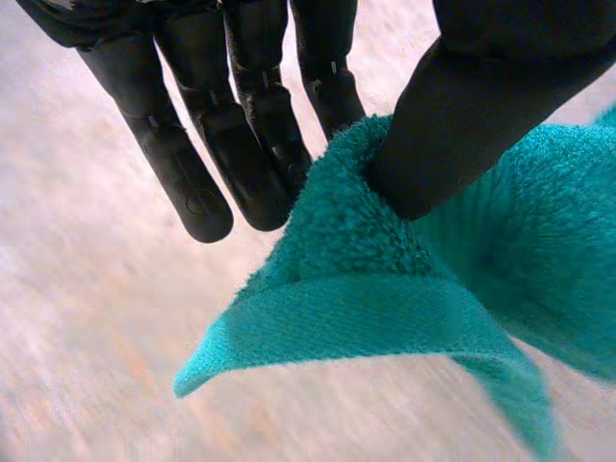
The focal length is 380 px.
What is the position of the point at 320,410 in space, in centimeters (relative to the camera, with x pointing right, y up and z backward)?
(1.8, -25.9, -55.3)

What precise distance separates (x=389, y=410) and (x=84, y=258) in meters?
0.560

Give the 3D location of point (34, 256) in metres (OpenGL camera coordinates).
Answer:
(-0.478, -0.039, -0.652)

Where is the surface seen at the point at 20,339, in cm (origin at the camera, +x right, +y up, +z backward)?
(-46.1, -16.8, -59.9)

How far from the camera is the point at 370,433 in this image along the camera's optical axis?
1.771ft

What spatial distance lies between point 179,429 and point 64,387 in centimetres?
19.2

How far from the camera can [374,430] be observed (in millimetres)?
541

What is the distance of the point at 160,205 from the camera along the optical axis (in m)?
0.685

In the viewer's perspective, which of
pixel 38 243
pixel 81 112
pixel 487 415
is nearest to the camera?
pixel 487 415

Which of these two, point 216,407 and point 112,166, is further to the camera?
point 112,166

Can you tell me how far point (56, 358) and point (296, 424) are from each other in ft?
1.279

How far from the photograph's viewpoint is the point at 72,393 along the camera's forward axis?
56.7 cm

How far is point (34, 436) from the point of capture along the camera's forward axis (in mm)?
546

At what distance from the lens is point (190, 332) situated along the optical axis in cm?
59.9

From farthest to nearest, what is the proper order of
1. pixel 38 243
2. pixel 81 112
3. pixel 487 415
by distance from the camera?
pixel 81 112 > pixel 38 243 > pixel 487 415

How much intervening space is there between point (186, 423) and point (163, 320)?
16.1 centimetres

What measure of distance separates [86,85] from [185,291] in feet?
1.705

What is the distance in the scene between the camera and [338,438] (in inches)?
21.19

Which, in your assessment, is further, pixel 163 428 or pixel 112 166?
pixel 112 166

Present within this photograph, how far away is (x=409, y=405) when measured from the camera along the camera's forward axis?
55.3cm

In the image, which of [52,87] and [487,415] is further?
[52,87]

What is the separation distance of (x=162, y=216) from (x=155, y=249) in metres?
0.065

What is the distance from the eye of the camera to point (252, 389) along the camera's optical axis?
22.25 inches
